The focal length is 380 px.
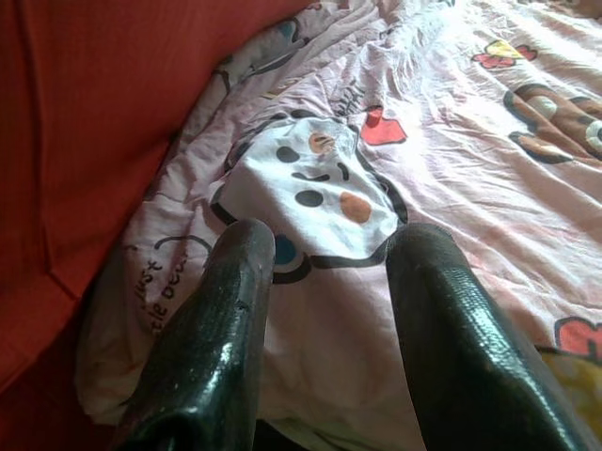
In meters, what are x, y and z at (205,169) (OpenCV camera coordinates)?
(-0.097, -0.057, 0.388)

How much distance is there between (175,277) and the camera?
31.4cm

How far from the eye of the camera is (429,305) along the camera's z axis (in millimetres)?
70

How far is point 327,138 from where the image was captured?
1.242 feet

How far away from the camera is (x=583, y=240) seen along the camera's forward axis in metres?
0.313

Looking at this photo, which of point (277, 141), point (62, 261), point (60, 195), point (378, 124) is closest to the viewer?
point (60, 195)

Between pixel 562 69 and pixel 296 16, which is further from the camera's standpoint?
pixel 296 16

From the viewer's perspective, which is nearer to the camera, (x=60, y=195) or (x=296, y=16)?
(x=60, y=195)

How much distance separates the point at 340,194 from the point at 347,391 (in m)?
0.158

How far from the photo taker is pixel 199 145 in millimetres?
421

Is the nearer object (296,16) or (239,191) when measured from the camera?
(239,191)

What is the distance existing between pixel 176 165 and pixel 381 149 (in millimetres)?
217

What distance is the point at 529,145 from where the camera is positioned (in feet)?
1.311

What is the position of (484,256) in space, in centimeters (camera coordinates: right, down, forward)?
(14.7, 2.4, 29.8)

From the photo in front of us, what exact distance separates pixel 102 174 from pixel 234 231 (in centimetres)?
25.1

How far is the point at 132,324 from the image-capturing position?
348 millimetres

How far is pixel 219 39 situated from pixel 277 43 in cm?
19.1

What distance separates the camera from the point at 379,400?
0.859 feet

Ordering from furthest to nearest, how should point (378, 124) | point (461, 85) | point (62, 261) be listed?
1. point (461, 85)
2. point (378, 124)
3. point (62, 261)

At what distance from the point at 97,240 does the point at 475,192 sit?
351 mm

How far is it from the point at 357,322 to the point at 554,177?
0.823ft

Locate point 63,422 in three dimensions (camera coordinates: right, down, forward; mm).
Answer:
(-237, 198, 379)

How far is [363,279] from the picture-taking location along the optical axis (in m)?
0.276
